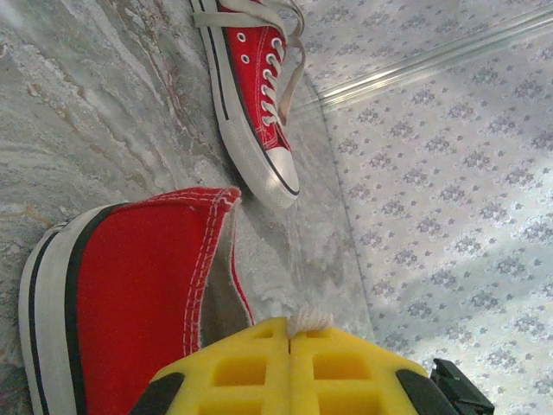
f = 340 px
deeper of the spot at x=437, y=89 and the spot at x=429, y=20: The spot at x=437, y=89
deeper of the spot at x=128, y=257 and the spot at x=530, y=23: The spot at x=530, y=23
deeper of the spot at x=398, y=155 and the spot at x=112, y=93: The spot at x=398, y=155
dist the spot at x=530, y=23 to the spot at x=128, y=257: 89.6 centimetres
